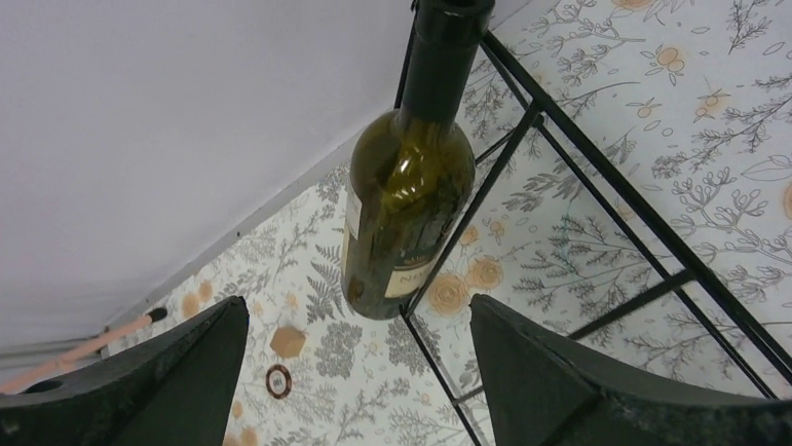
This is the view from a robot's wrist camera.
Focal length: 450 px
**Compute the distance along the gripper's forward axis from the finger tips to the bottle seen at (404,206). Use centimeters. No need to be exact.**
10 centimeters

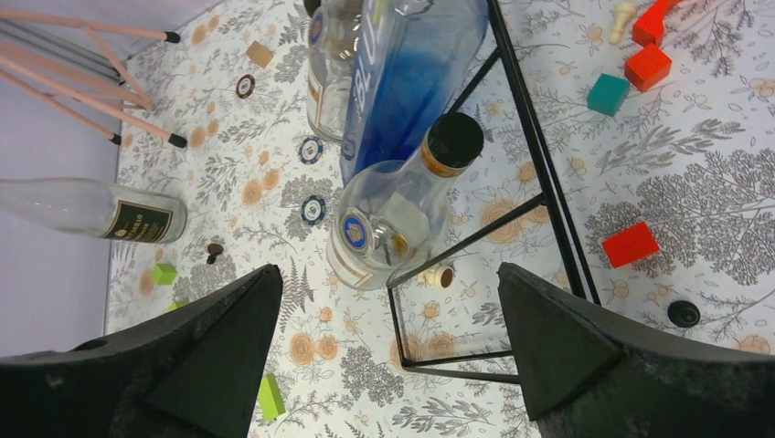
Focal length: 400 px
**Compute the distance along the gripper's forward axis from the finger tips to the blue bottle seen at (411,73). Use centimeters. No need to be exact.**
14 centimeters

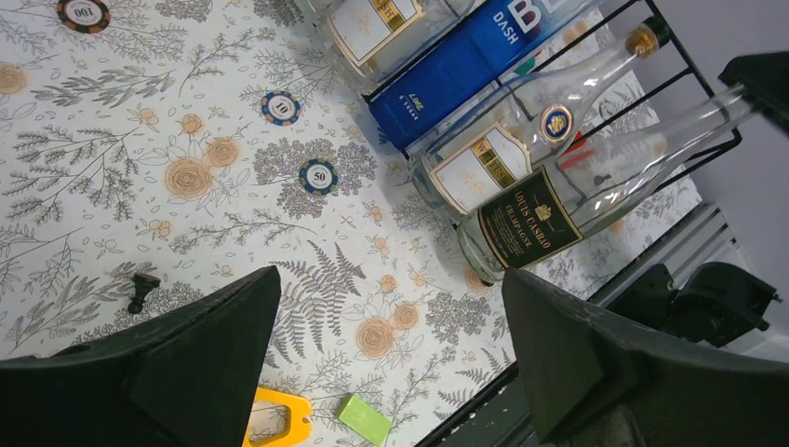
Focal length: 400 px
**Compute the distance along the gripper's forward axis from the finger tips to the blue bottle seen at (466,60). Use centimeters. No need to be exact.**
29 centimeters

